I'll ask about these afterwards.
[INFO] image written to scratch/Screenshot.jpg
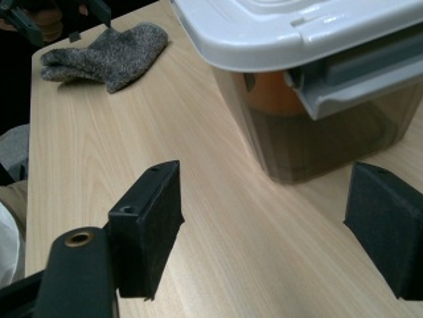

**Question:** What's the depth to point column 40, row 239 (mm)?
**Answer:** Close to 262 millimetres.

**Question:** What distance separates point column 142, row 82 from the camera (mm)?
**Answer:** I'd say 401 millimetres.

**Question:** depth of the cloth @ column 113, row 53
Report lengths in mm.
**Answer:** I'd say 431 millimetres.

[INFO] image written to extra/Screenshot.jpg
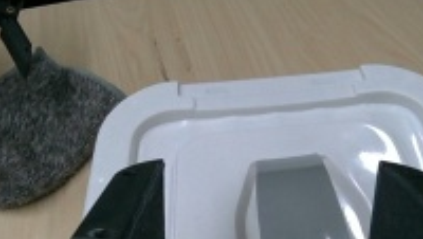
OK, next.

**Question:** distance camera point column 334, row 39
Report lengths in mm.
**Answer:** It's 479 millimetres away.

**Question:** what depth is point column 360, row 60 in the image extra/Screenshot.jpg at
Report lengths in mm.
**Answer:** Looks like 452 millimetres.

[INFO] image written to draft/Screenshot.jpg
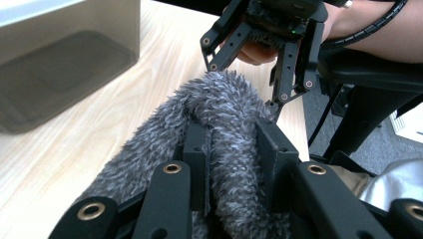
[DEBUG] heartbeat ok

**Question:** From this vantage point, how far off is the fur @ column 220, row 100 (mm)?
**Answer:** I'd estimate 105 millimetres.

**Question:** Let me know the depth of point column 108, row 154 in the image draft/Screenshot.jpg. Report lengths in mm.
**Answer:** About 231 millimetres.

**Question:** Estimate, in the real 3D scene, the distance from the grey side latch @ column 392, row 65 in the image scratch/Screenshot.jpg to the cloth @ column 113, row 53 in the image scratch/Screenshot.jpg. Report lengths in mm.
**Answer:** Around 395 millimetres, point to point.

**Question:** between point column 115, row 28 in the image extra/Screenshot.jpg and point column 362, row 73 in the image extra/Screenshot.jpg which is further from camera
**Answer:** Point column 115, row 28 in the image extra/Screenshot.jpg, it's more distant.

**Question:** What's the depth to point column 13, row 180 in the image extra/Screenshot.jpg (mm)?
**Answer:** 337 millimetres.

